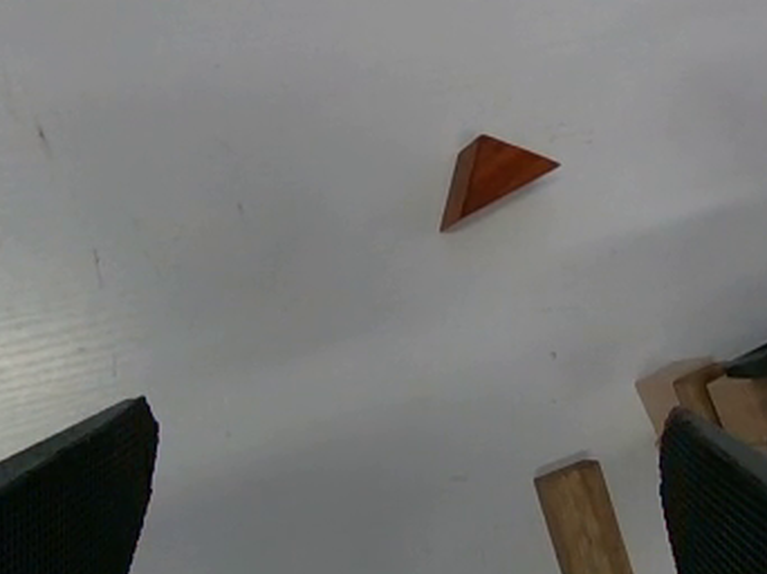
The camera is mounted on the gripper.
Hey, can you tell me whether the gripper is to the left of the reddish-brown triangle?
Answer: yes
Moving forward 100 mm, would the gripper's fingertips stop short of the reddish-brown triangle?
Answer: yes
